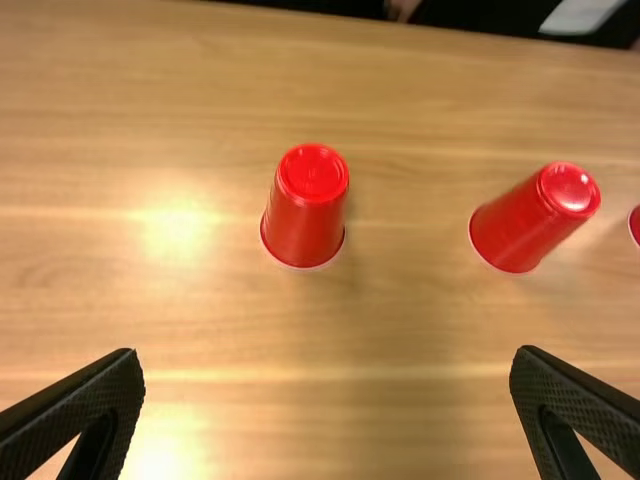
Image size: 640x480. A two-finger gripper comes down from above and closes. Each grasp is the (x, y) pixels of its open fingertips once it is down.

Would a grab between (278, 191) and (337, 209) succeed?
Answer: No

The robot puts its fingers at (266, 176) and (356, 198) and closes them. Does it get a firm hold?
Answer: Yes

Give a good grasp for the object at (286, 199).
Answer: [[261, 189], [353, 211]]

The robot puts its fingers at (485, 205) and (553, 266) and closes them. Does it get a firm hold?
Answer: No

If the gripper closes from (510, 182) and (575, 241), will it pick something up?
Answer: Yes

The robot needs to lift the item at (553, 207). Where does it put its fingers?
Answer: [[513, 176], [576, 244]]

